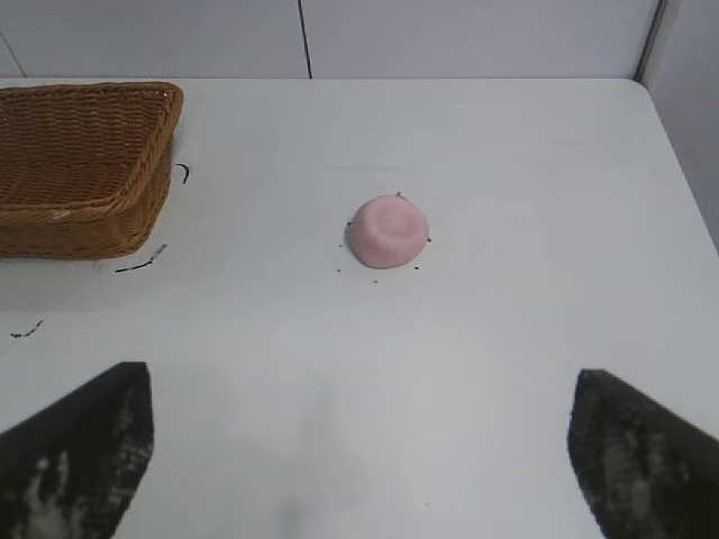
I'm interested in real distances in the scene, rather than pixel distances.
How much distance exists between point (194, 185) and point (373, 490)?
350 mm

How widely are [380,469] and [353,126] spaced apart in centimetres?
38.9

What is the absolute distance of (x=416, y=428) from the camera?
38.4cm

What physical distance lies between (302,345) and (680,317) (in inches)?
11.21

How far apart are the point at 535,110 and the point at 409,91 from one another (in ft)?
0.478

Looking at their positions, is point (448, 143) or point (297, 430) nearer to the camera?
point (297, 430)

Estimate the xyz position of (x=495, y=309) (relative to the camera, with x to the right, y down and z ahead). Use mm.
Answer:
(104, 41, 450)

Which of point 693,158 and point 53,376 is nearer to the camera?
point 53,376

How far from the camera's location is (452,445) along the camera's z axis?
1.228ft

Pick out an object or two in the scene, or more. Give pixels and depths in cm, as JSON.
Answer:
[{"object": "basket", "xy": [80, 163], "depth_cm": 59.5}, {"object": "peach", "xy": [388, 233], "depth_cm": 46.6}]

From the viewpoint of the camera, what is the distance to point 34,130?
58.3 cm

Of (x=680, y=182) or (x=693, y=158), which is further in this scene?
(x=693, y=158)

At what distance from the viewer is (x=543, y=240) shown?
49.9cm

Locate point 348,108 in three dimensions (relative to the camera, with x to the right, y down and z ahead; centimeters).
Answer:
(-1.7, -17.1, 66.2)

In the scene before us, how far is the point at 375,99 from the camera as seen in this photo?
2.207ft

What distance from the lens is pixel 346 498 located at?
0.354m

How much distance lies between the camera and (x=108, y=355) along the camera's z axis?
1.433ft

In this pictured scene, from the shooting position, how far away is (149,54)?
2.318ft
